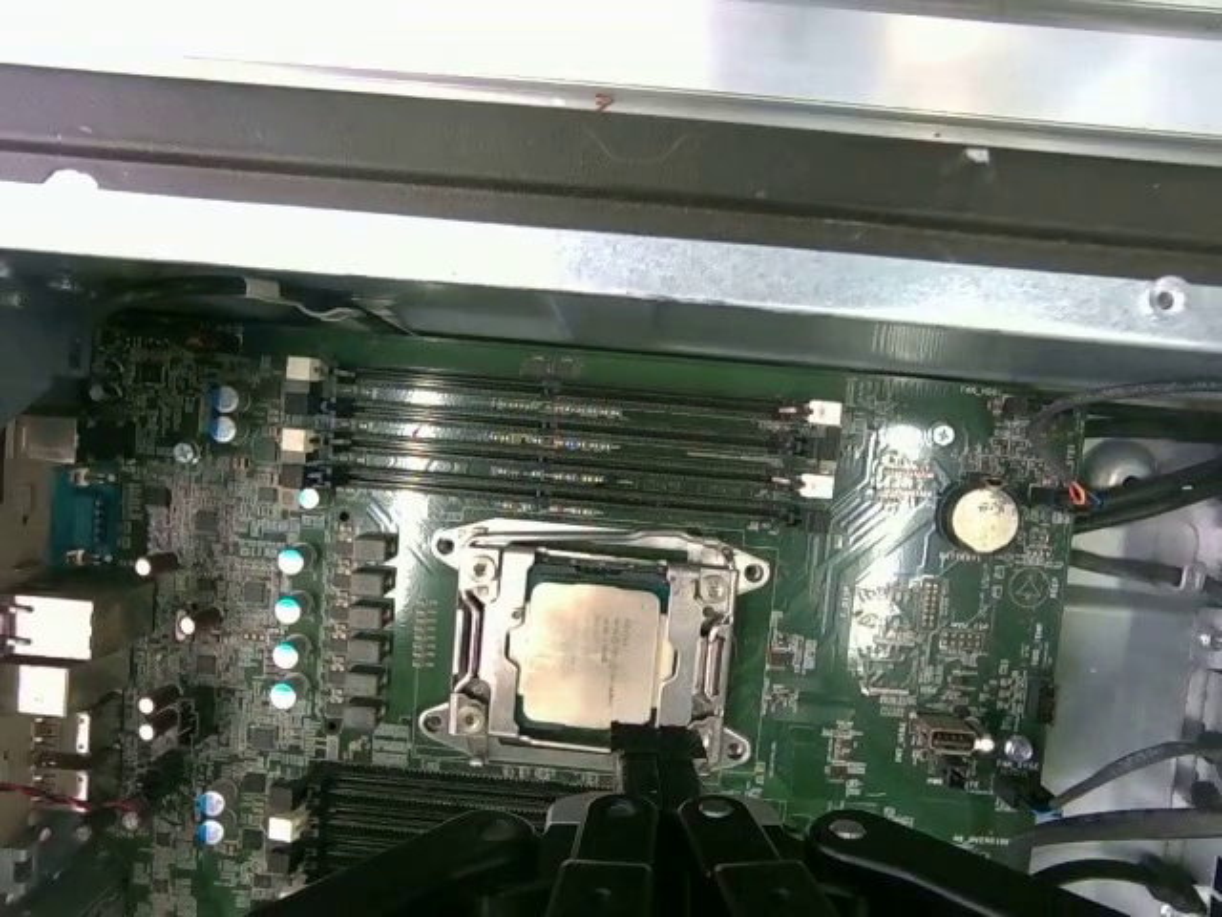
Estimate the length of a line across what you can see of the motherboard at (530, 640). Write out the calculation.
Actual size ≈ 28.4 cm
Endpoints: (155, 615), (1050, 675)
Apparent size = √((1050 − 155)² + (675 − 615)²) = 897 px
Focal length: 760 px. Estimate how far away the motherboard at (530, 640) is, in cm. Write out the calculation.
Depth = focal length × actual size / apparent size = 760 × 28.4 / 897 = 24.1 cm
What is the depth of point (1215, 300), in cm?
8.0
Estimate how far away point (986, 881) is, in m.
0.095
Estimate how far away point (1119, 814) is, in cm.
19.2
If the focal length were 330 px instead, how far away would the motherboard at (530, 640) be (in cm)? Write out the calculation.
Depth = focal length × actual size / apparent size = 330 × 28.4 / 897 = 10.4 cm
